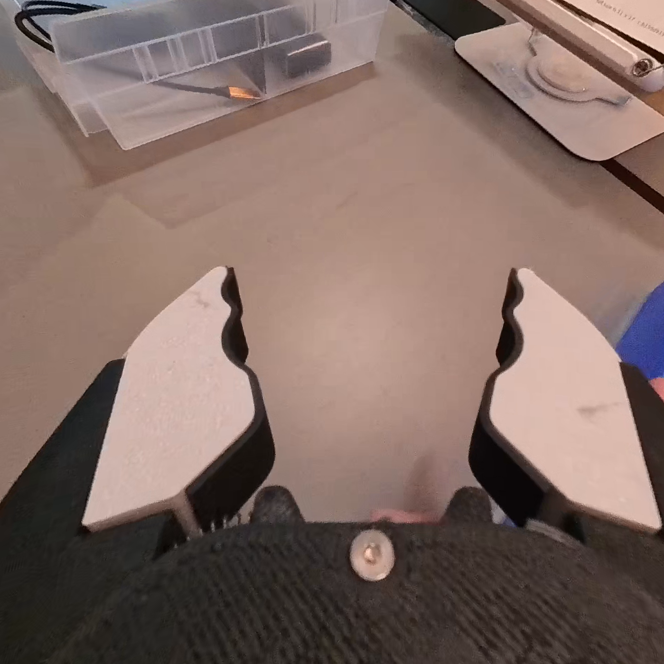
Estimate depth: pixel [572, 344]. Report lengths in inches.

3 inches

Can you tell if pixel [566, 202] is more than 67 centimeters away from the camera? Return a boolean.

false

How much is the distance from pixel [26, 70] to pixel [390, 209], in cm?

35 centimeters

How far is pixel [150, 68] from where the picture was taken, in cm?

26 centimeters

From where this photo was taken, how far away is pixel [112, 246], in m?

0.28 meters

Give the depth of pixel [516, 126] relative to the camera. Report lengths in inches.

14 inches

